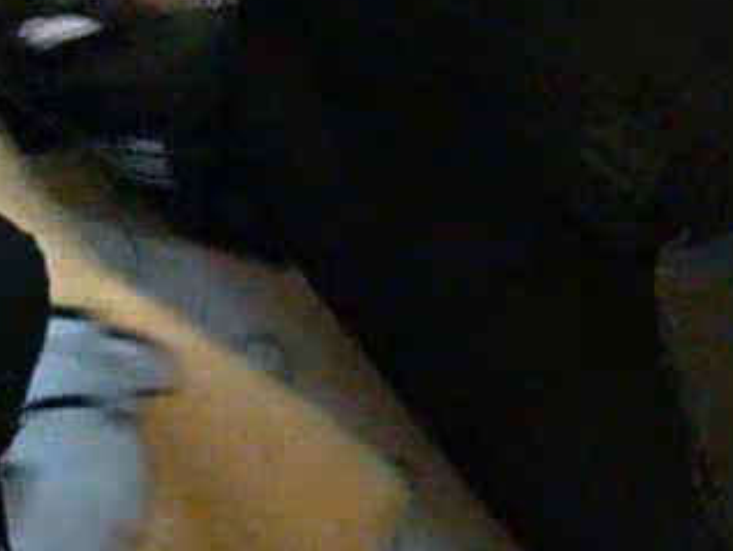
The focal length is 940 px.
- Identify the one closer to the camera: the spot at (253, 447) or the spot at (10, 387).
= spot at (10, 387)
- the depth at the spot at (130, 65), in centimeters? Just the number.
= 99.7
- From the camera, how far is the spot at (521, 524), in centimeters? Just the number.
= 83.7
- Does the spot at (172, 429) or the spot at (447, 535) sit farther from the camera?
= spot at (447, 535)
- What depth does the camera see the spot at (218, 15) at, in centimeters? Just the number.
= 96.8
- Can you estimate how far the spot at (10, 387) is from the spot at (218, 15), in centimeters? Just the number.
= 93.7
